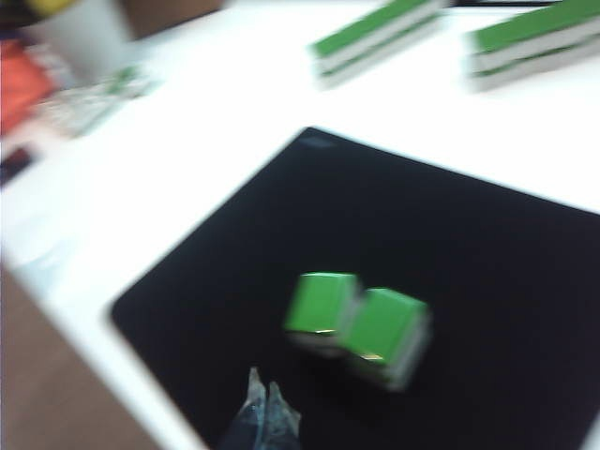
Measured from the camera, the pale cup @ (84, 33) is 72.5 cm away.
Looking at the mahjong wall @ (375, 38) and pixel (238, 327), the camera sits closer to pixel (238, 327).
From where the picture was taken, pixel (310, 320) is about 27.1 cm away.
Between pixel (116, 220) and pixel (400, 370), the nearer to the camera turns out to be pixel (400, 370).
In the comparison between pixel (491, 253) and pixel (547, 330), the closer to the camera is pixel (547, 330).
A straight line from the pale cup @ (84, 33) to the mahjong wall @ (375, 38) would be 51.8 cm long.
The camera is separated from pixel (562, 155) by 34.4 cm.
